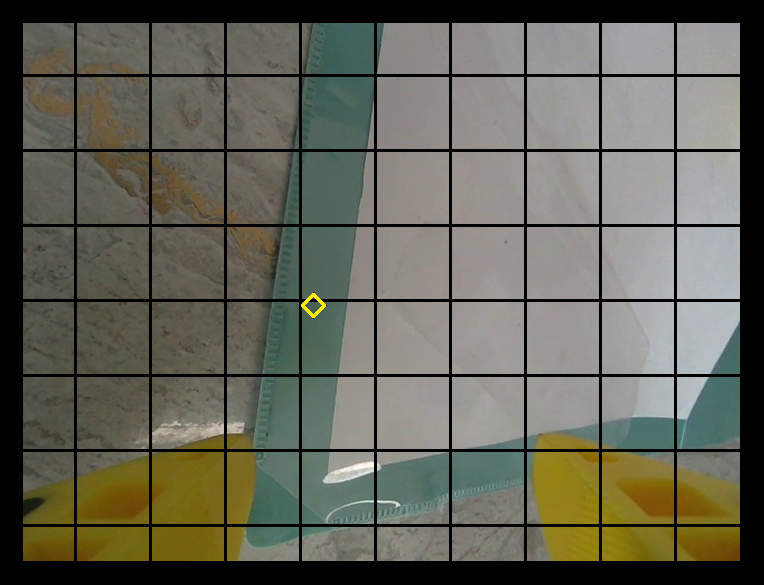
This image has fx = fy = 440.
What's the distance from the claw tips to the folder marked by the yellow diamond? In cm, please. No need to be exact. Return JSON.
{"value_cm": 5}

